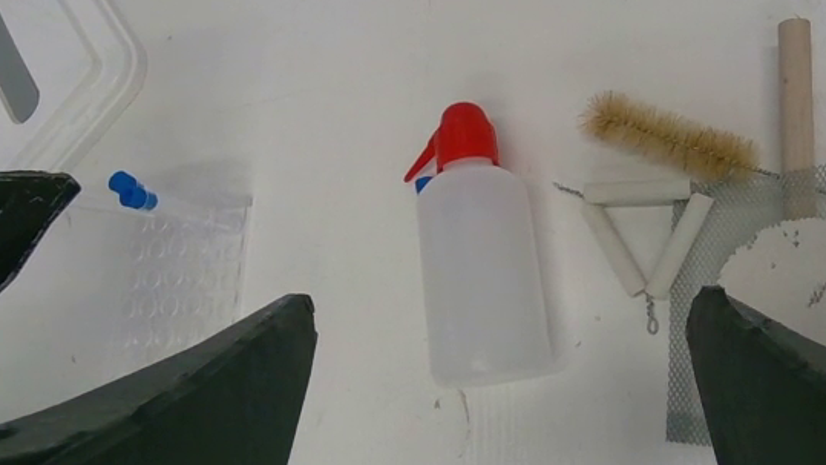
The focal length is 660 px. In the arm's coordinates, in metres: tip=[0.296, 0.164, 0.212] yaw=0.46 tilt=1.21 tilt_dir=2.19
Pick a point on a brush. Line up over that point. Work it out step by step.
Brush: at (626, 123)
Spot straight below the gripper: (665, 368)
Error right in the image ≈ -0.008 m
Error up in the image ≈ 0.123 m
Image right, in the arm's axes = (cos(yaw), sin(yaw)) = (cos(0.46), sin(0.46)) = (0.896, 0.444)
Image up, in the arm's axes = (-sin(yaw), cos(yaw)) = (-0.444, 0.896)
Move = error right × image right + error up × image up = -0.008 × (0.896, 0.444) + 0.123 × (-0.444, 0.896) = (-0.062, 0.107) m
New position = tip + move = (0.296, 0.164) + (-0.062, 0.107) = (0.234, 0.271) m
Length of the move = √((-0.062)² + 0.107²) = 0.124 m
Lined up to begin with (within 0.02 m)? 0.124 ≥ 0.02, so no
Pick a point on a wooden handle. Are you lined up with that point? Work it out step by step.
Wooden handle: at (796, 28)
Spot straight below the gripper: (665, 368)
Error right in the image ≈ 0.077 m
Error up in the image ≈ 0.149 m
Image right, in the arm's axes = (cos(yaw), sin(yaw)) = (cos(0.46), sin(0.46)) = (0.896, 0.444)
Image up, in the arm's axes = (-sin(yaw), cos(yaw)) = (-0.444, 0.896)
Move = error right × image right + error up × image up = 0.077 × (0.896, 0.444) + 0.149 × (-0.444, 0.896) = (0.003, 0.168) m
New position = tip + move = (0.296, 0.164) + (0.003, 0.168) = (0.299, 0.332) m
Length of the move = √(0.003² + 0.168²) = 0.168 m
Lined up (within 0.02 m)? 0.168 ≥ 0.02, so no
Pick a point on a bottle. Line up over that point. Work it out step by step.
Bottle: at (485, 310)
Spot straight below the gripper: (665, 368)
Error right in the image ≈ -0.074 m
Error up in the image ≈ 0.027 m
Image right, in the arm's axes = (cos(yaw), sin(yaw)) = (cos(0.46), sin(0.46)) = (0.896, 0.444)
Image up, in the arm's axes = (-sin(yaw), cos(yaw)) = (-0.444, 0.896)
Move = error right × image right + error up × image up = -0.074 × (0.896, 0.444) + 0.027 × (-0.444, 0.896) = (-0.078, -0.009) m
New position = tip + move = (0.296, 0.164) + (-0.078, -0.009) = (0.218, 0.155) m
Length of the move = √((-0.078)² + (-0.009)²) = 0.079 m
Lined up to begin with (within 0.02 m)? 0.079 ≥ 0.02, so no
